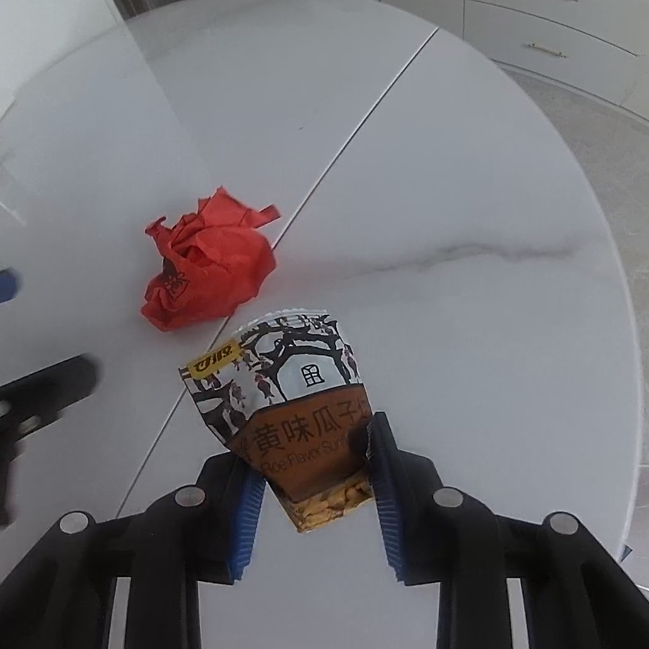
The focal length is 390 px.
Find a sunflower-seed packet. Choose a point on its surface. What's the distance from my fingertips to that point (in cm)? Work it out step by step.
Where the fingertips would meet: pixel (320, 435), depth ≈ 12.9 cm
Sunflower-seed packet: pixel (284, 398), depth ≈ 10.4 cm
Forward = object depth - fingertip depth = 10.4 - 12.9 = -2.5 cm
Right of the fingertips ≈ -1.0 cm
Down from the fingertips ≈ -1.7 cm
Total distance = √(forward² + right² + down²) = √((-2.5)² + (-1.0)² + (-1.7)²) = 3.2 cm
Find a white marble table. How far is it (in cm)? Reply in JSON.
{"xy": [477, 354], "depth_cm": 17.4}
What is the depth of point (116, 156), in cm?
29.5
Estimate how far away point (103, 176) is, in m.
0.286
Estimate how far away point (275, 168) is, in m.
0.245
